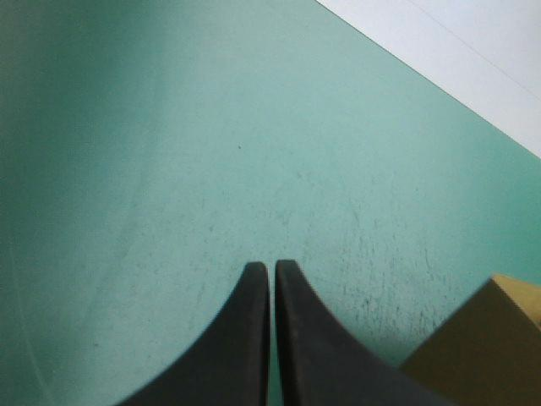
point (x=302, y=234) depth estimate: 38.6 cm
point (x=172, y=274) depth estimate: 31.0 cm
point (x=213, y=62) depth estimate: 40.4 cm
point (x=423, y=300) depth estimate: 43.8 cm
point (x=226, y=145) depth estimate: 37.6 cm
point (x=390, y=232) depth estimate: 44.8 cm
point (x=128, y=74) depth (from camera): 35.0 cm
